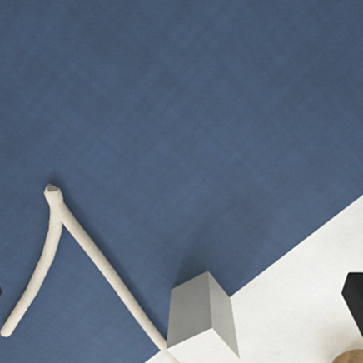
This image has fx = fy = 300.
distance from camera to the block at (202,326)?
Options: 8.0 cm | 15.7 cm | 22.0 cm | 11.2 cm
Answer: 15.7 cm
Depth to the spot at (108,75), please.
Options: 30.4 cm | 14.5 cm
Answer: 14.5 cm
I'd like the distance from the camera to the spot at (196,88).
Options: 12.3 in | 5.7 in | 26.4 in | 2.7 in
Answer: 5.7 in
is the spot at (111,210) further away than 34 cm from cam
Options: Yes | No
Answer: No
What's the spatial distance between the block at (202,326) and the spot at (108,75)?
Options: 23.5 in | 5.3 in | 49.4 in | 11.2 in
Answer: 5.3 in
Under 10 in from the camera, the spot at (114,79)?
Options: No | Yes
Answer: Yes
